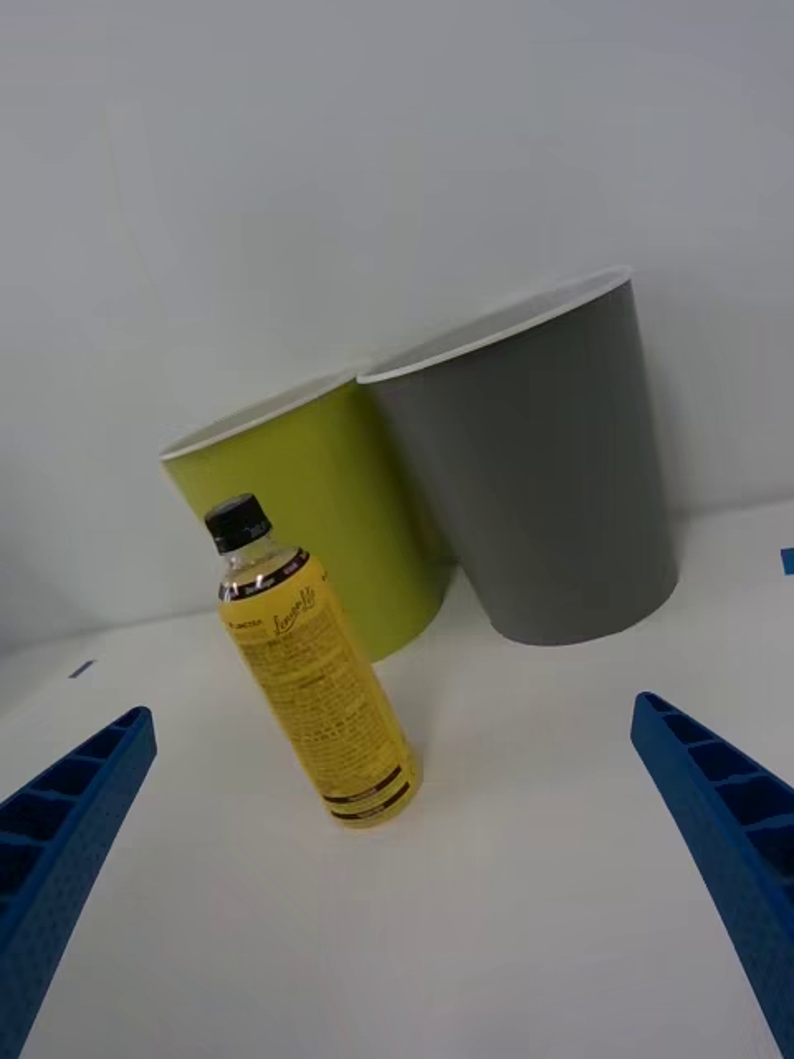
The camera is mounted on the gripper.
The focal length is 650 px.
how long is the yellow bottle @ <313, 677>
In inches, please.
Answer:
8.2 in.
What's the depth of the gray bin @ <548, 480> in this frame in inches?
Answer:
16.5 in.
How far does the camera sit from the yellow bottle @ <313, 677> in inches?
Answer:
13.8 in.
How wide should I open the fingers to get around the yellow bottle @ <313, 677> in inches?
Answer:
2.3 in.
